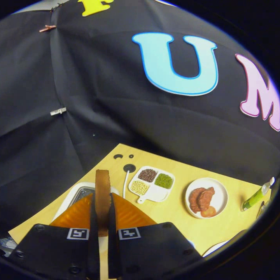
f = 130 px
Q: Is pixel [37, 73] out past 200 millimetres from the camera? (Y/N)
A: Y
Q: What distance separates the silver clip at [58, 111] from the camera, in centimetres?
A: about 61.0 centimetres
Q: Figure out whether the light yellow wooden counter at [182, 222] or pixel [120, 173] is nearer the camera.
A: the light yellow wooden counter at [182, 222]
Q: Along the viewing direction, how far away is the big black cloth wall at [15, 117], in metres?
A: about 0.375 metres
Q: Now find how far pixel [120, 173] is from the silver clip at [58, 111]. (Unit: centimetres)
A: about 53.1 centimetres
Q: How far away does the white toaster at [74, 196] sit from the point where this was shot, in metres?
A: about 0.234 metres
